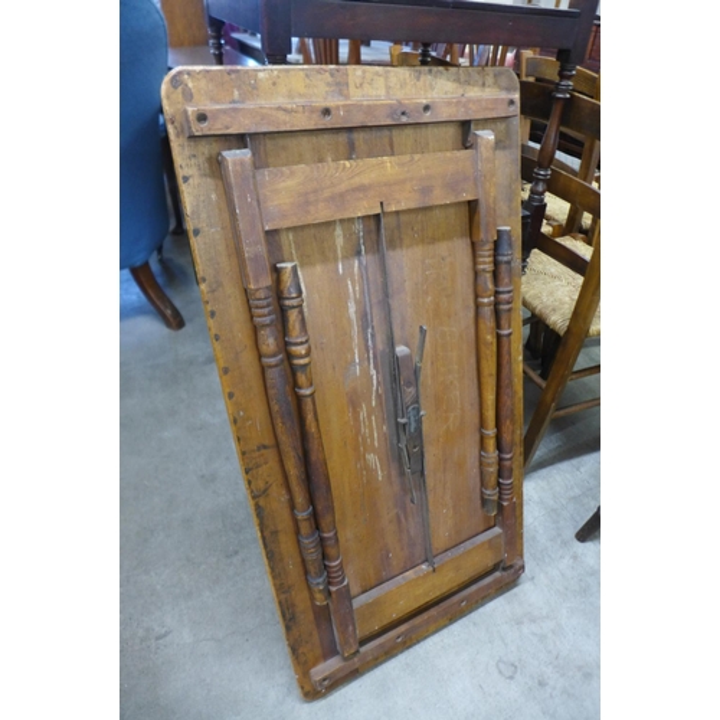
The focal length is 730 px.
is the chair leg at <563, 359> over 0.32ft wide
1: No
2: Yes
1
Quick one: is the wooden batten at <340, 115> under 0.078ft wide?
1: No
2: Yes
1
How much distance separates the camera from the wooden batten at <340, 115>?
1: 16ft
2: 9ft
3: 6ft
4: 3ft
4
